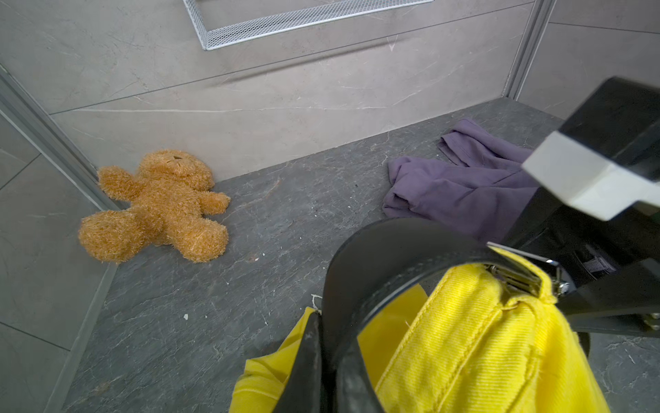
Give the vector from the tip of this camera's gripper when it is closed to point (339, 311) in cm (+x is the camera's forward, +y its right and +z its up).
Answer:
(-1.9, 0.3, 1.5)

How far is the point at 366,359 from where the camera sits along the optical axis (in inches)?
3.75

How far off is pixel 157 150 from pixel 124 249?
293 millimetres

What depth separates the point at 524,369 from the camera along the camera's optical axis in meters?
0.083

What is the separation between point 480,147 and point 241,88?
54.6cm

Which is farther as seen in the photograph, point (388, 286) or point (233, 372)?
point (233, 372)

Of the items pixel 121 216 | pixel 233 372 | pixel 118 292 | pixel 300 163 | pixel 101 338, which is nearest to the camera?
pixel 233 372

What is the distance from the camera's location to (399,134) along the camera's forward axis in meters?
0.659

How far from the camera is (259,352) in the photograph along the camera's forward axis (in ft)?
1.035

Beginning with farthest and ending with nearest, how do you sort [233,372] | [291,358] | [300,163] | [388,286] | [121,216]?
[300,163]
[121,216]
[233,372]
[291,358]
[388,286]

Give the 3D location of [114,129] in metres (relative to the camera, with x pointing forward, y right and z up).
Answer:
(0.490, -0.458, 0.134)

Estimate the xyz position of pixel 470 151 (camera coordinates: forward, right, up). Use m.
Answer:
(0.526, 0.321, 0.096)

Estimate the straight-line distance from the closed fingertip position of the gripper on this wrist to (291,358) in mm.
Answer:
214

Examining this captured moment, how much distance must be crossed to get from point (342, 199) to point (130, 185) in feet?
1.326

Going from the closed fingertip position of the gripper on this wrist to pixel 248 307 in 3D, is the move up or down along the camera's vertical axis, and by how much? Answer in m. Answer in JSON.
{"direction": "down", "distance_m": 0.112}

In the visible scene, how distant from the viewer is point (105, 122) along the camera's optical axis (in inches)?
18.83

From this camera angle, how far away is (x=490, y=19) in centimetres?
61.5

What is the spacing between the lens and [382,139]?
651 millimetres

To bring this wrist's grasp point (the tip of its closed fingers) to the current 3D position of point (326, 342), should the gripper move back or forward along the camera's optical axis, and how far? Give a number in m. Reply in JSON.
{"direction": "back", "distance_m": 0.022}

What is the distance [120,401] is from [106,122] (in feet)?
1.555

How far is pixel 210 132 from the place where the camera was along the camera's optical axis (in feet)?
1.806

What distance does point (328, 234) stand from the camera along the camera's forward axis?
44.2 centimetres

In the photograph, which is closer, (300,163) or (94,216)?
(94,216)

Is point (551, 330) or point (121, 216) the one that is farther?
point (121, 216)

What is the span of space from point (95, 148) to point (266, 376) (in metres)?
0.579

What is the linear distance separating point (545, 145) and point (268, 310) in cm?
36.5

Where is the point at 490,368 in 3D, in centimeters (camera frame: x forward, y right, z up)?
(8.3, 5.8, -5.8)
